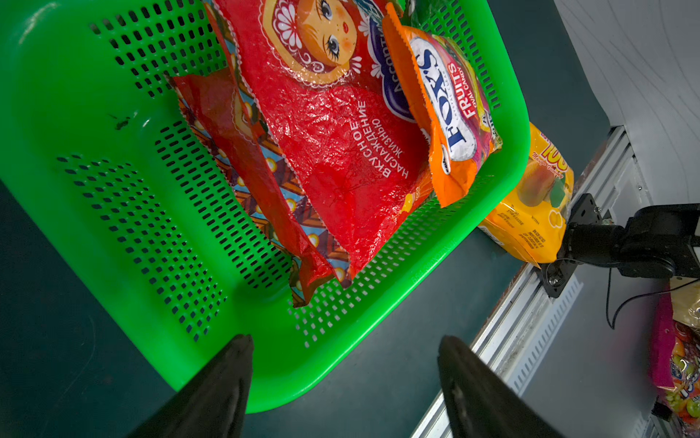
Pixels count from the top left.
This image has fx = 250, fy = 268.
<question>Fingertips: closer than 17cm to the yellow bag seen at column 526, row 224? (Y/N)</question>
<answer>N</answer>
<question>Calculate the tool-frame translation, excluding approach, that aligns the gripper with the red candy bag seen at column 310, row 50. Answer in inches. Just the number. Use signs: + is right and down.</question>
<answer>-1.0, -4.1</answer>
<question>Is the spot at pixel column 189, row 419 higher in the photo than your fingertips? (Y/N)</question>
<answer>N</answer>
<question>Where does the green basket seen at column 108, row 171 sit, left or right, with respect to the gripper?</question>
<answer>left</answer>
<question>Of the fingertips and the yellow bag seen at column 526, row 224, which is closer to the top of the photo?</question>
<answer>the yellow bag seen at column 526, row 224</answer>
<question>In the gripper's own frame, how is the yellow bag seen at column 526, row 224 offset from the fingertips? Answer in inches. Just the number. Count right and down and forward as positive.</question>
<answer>8.6, 2.3, 7.7</answer>
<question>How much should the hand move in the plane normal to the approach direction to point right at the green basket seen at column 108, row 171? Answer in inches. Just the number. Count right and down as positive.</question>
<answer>-6.3, -1.4</answer>
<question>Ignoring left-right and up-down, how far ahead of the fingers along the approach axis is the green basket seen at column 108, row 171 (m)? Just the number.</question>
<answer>0.097</answer>
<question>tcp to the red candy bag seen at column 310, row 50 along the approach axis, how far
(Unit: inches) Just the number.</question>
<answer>5.1</answer>
